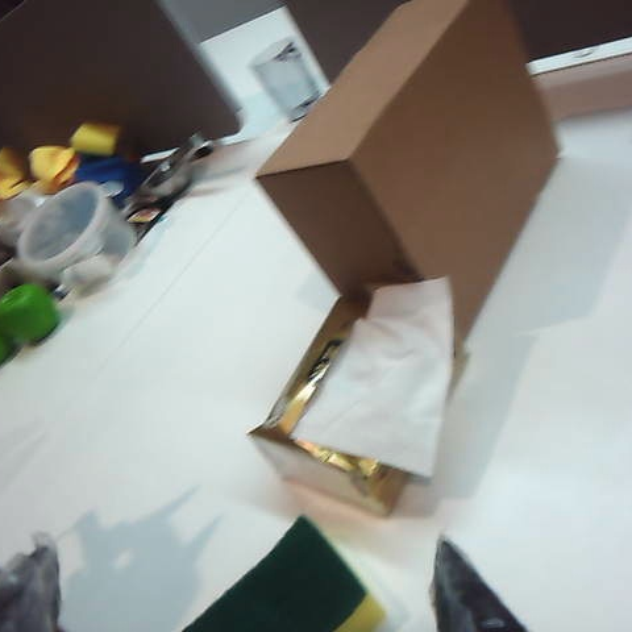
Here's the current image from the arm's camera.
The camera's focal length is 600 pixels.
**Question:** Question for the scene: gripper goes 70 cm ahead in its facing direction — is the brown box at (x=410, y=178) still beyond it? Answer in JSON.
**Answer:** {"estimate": false}

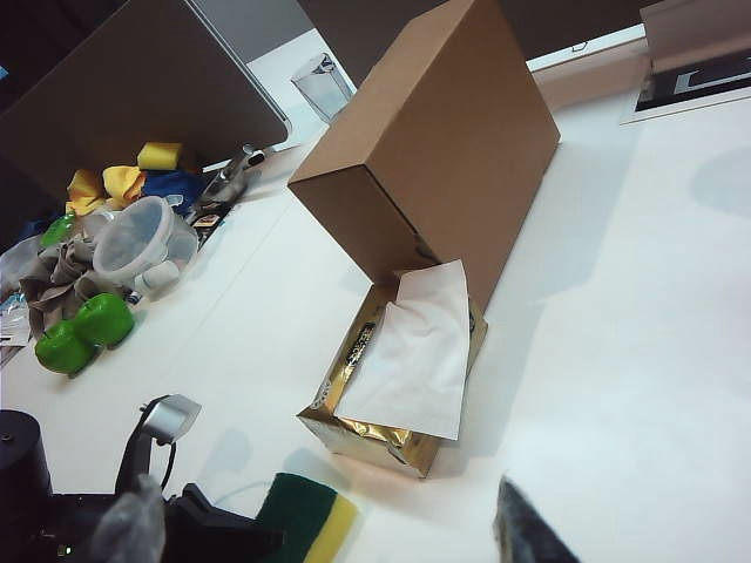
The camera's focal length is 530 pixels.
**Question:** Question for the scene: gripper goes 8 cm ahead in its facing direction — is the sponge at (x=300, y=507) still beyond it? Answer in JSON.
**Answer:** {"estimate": true}

